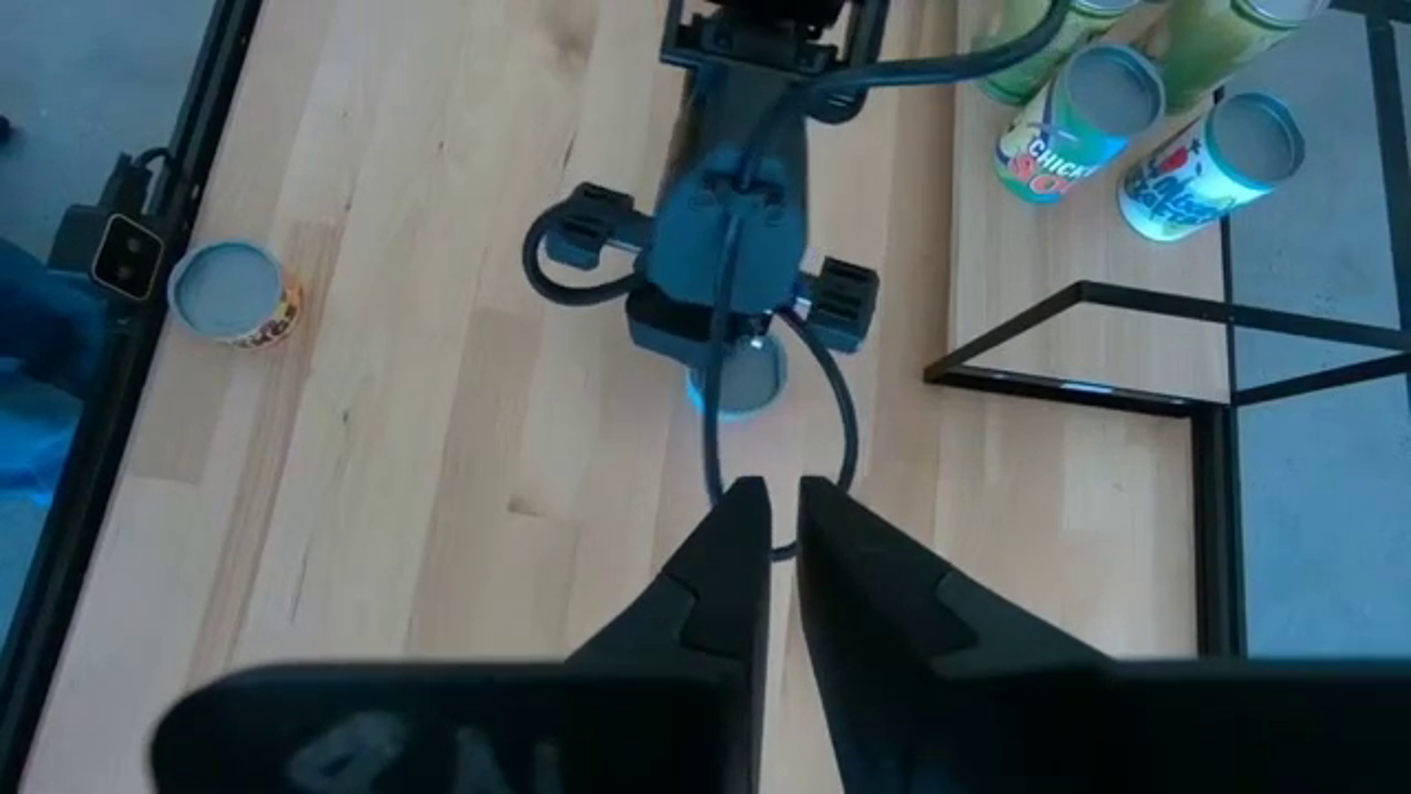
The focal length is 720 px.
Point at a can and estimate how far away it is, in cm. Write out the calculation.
Pixel: (1231, 155)
Edge pixels: (1183, 131), (1237, 206)
Size in pixels = sqrt((1237 - 1183)^2 + (206 - 131)^2) = 92 px
Real size ≈ 5.9 cm
Depth = focal length * real size / size in pixels = 720 * 5.9 / 92 = 46.2 cm
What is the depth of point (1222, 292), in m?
0.50
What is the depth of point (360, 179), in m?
0.49
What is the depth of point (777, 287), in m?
0.29
